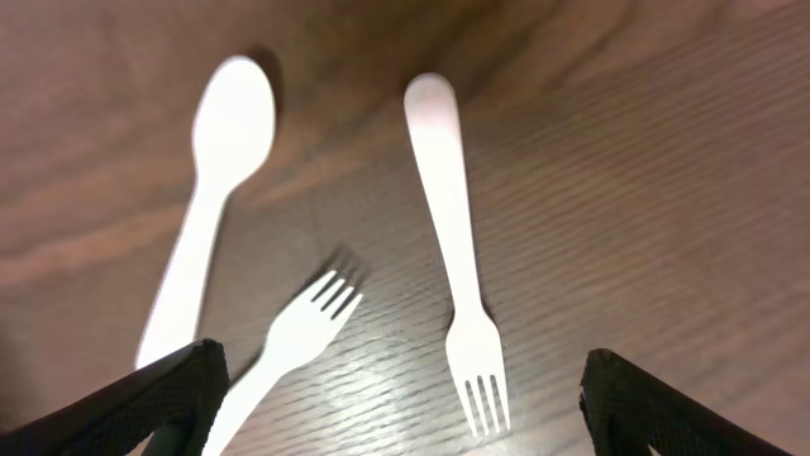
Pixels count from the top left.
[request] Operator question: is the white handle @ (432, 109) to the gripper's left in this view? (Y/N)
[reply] N
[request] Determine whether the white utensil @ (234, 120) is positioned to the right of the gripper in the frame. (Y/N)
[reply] N
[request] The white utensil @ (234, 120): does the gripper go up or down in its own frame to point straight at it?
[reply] up
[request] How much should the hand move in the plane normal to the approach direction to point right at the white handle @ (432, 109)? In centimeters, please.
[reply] 1.3 right; 4.3 up
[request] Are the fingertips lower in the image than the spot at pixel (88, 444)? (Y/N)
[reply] N
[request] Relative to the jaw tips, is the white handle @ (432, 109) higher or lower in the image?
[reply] higher
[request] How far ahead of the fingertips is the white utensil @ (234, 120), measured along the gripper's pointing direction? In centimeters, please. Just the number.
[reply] 11.6
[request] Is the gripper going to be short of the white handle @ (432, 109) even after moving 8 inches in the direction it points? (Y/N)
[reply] N
